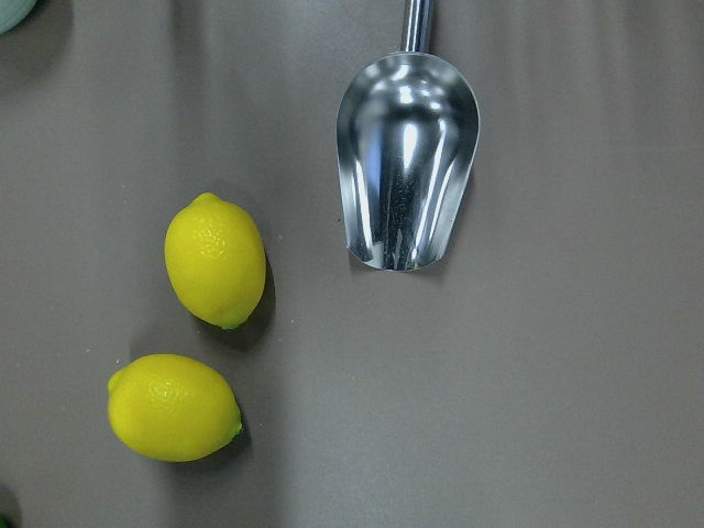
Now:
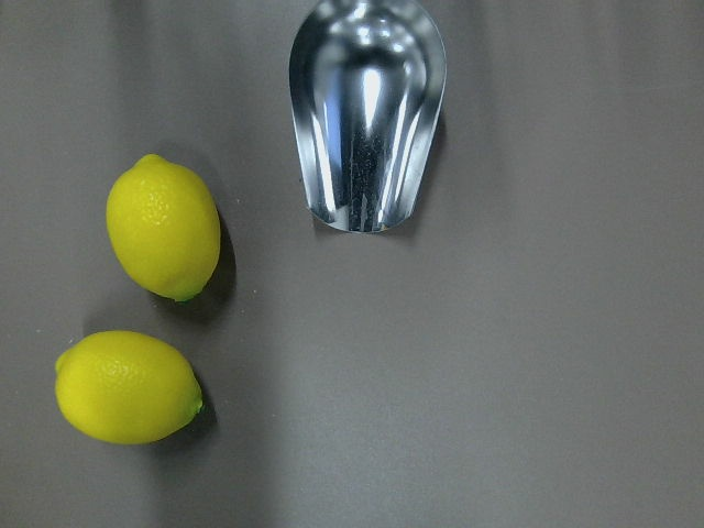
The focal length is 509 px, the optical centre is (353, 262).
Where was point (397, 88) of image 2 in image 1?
[432, 140]
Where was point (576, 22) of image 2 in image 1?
[597, 85]
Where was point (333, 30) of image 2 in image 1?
[377, 88]
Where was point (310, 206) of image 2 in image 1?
[349, 245]
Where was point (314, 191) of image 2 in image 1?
[353, 232]
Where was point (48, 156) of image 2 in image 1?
[108, 190]
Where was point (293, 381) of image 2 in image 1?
[325, 407]
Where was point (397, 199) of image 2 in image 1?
[430, 242]
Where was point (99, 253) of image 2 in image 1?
[150, 281]
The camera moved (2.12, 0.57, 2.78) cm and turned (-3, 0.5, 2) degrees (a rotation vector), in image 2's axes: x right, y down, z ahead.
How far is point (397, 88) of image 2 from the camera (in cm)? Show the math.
Match in image 1: (432, 140)
Lens distortion: small
Corrected for the turn = (432, 140) rotated by (3, -0.5, -2) degrees = (424, 109)
Disparity in x = 424 - 397 = 27 px
Pixels from centre = 424 - 353 = 71 px
Depth = (focal length · move right - pixels from centre · move ahead) / disparity = (509 · 2.12 - 71 · 2.78) / 27 = (1079.08 - 197.38) / 27 = 881.7 / 27 = 32.7 cm
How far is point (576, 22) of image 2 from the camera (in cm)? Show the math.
Match in image 1: (597, 85)
Lens distortion: small
Corrected for the turn = (597, 85) rotated by (3, -0.5, -2) degrees = (590, 47)
Disparity in y = 47 - 22 = 25 px
Pixels from centre = 47 - 262 = -215 px
Depth = (focal length · move down - pixels from centre · move ahead) / disparity = (509 · 0.57 - (-215) · 2.78) / 25 = (290.13 - (-597.7)) / 25 = 887.83 / 25 = 35.5 cm
